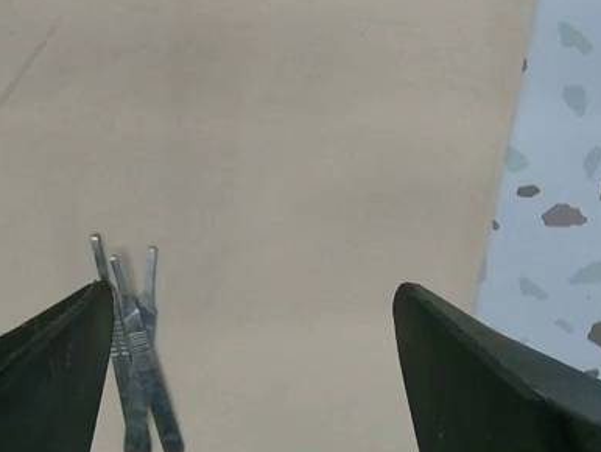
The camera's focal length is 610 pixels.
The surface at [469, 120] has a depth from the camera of 27.2 centimetres.
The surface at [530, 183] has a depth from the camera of 28.7 centimetres.
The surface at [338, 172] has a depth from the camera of 27.8 centimetres.
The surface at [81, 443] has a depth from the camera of 11.9 centimetres.
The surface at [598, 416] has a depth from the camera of 7.2 centimetres.
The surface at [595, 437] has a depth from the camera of 6.4 centimetres.
